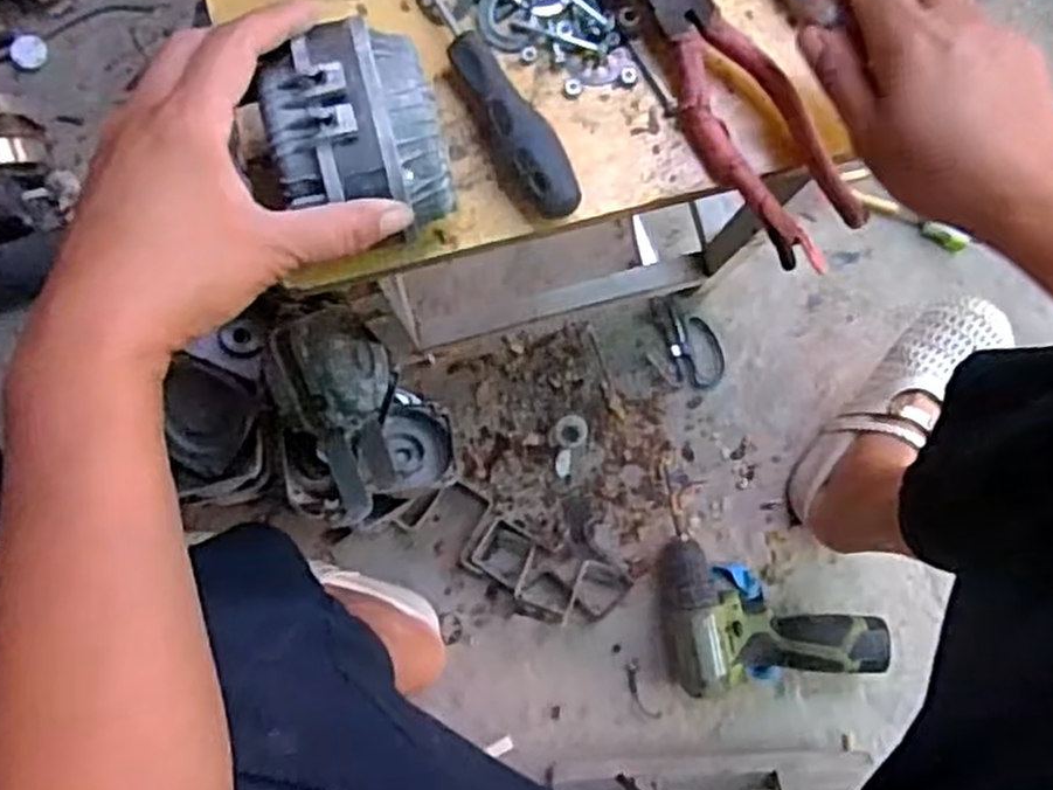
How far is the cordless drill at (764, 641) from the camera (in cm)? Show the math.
Edges: (659, 626), (889, 627)
Real span ≈ 21.3 cm
Span in the image = √((889 − 659)² + (627 − 626)²) = 230 px
Focal length ≈ 920 px
Distance from the camera = focal length × real span / span in the image = 920 × 21.3 / 230 = 85.2 cm
